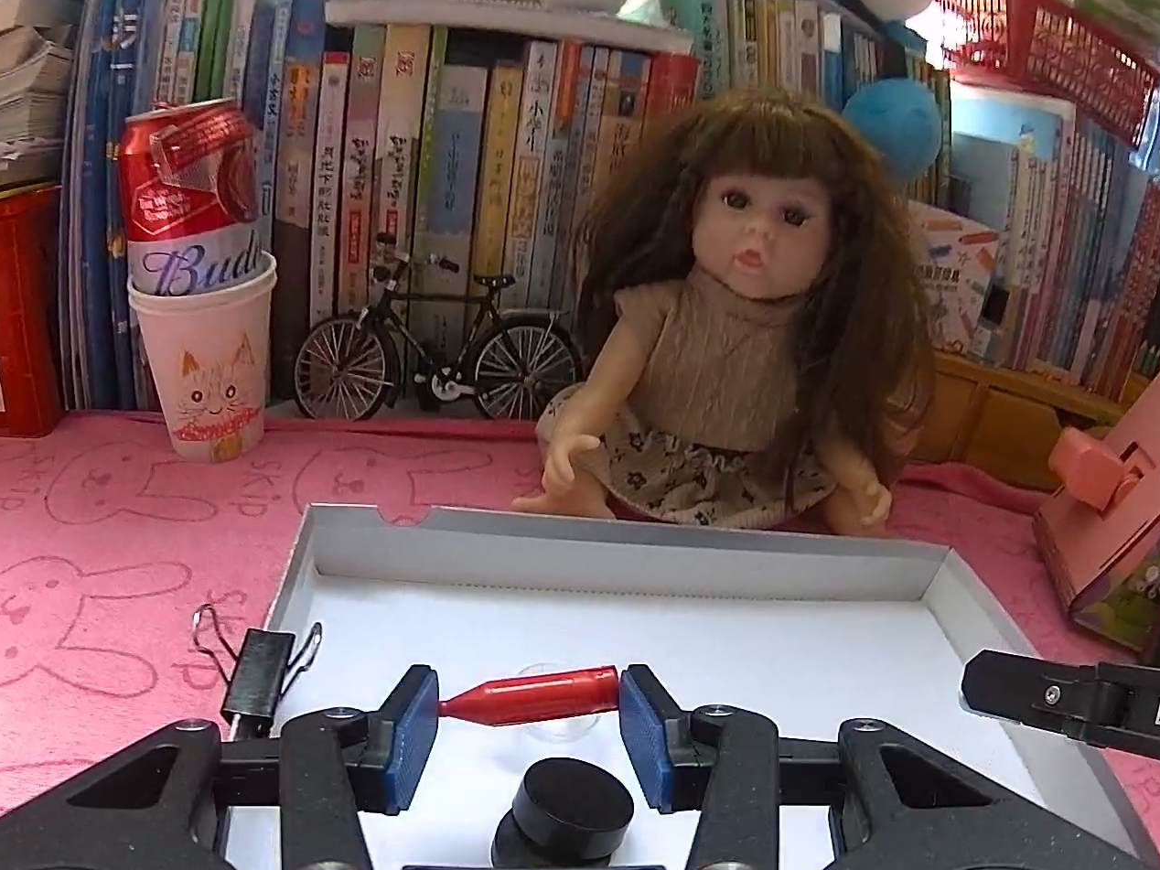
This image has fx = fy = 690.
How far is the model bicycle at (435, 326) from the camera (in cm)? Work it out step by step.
True span ~ 14.8 cm
Edges: (314, 326), (561, 326)
Span in the image = 561 - 314 = 247 px
Depth = focal length * true span / span in the image = 690 * 14.8 / 247 = 41.3 cm
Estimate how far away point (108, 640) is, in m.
0.221
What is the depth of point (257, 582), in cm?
26.5
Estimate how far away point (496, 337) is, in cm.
39.4
